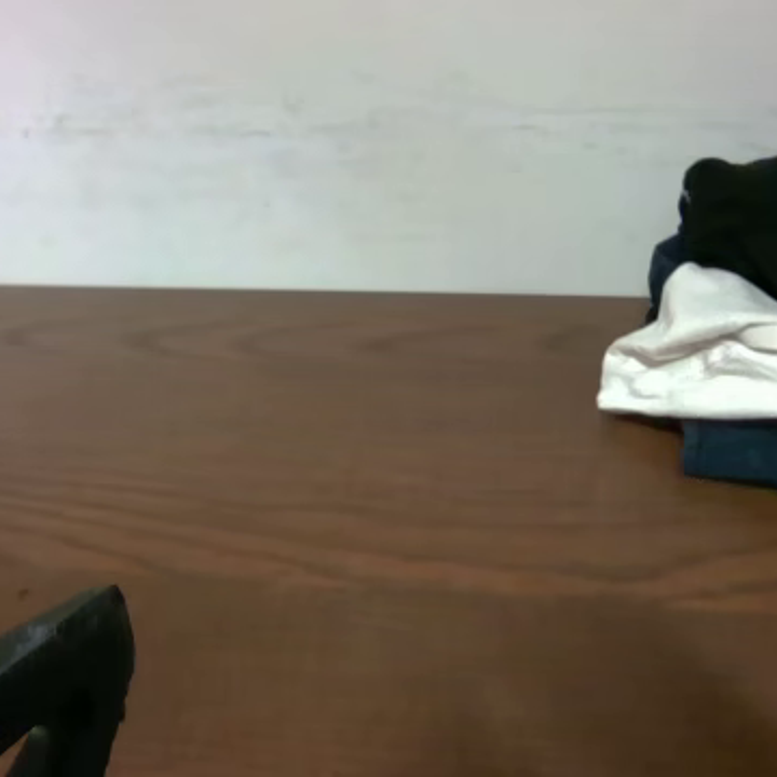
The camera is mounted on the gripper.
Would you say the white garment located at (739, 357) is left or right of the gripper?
right
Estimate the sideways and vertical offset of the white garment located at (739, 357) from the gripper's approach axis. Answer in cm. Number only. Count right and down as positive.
14.5, 7.4
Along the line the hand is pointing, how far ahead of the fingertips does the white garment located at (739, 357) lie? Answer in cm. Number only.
28.4
